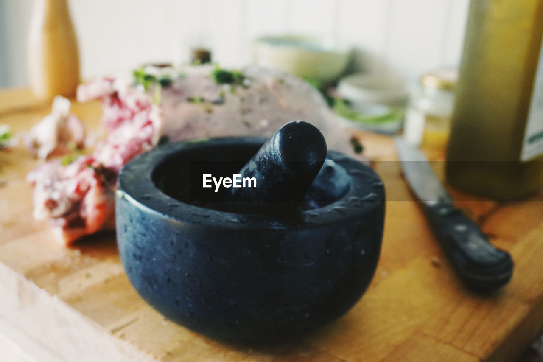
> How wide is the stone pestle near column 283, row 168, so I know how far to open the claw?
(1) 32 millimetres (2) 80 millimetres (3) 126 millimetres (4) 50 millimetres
(1)
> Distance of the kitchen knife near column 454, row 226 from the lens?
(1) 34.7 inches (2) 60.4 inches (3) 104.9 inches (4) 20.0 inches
(4)
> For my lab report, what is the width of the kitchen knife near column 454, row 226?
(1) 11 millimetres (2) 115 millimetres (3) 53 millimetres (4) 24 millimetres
(4)
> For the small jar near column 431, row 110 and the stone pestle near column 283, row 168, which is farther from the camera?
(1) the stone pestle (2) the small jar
(2)
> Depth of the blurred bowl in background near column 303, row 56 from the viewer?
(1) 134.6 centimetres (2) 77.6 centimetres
(2)
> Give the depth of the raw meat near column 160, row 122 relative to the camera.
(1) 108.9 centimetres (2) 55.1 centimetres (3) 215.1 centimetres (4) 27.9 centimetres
(2)
